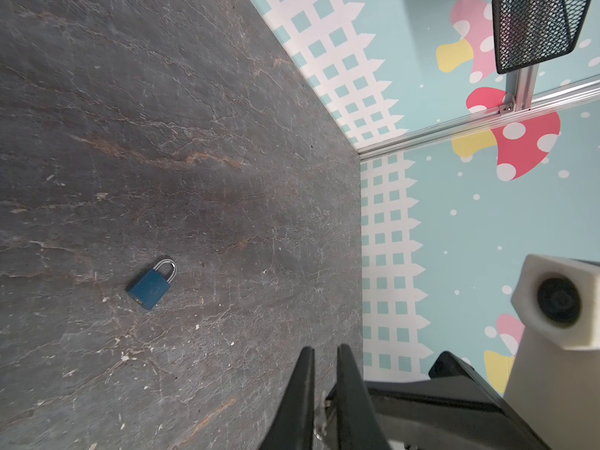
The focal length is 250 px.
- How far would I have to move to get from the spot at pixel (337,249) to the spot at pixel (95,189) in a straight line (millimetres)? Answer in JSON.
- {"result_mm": 437}
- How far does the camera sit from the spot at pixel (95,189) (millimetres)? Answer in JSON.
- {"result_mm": 221}
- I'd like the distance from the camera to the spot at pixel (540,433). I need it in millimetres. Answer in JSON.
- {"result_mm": 109}
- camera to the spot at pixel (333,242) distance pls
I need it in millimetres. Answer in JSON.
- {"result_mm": 559}
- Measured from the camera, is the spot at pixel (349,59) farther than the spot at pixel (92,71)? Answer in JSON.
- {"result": true}
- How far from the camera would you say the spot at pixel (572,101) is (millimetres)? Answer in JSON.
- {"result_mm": 525}
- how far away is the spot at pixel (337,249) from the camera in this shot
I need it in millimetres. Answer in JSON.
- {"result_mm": 568}
